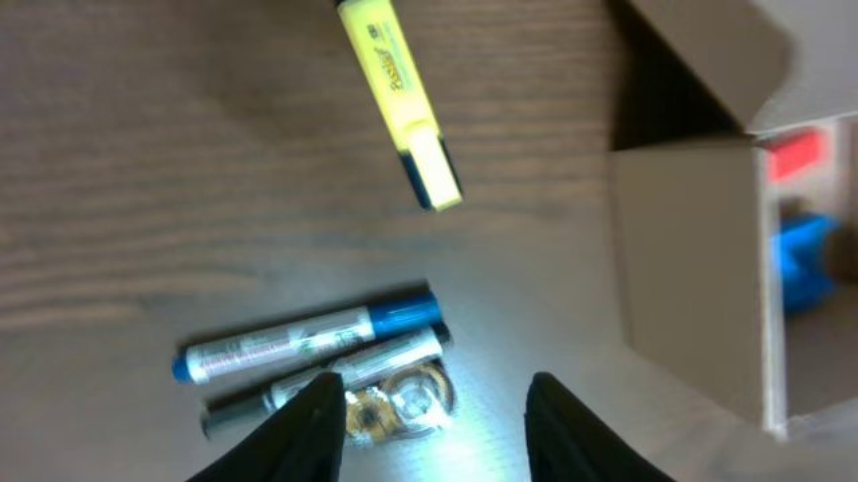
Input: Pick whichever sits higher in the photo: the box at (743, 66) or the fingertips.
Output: The box at (743, 66).
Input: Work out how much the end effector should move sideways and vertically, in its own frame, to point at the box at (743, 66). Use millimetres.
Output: 120 mm to the right, then 60 mm up.
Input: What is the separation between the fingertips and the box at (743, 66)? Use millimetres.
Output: 172 mm.
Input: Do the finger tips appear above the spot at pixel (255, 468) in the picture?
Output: Yes.
